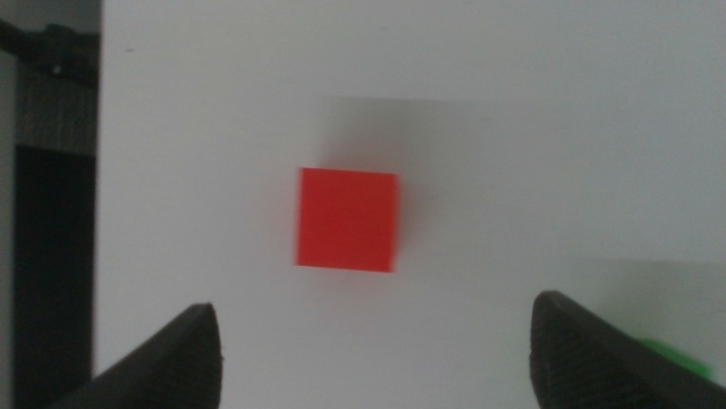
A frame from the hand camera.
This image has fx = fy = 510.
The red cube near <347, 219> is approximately 0.05 metres in width.
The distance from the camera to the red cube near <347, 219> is 0.25 metres.
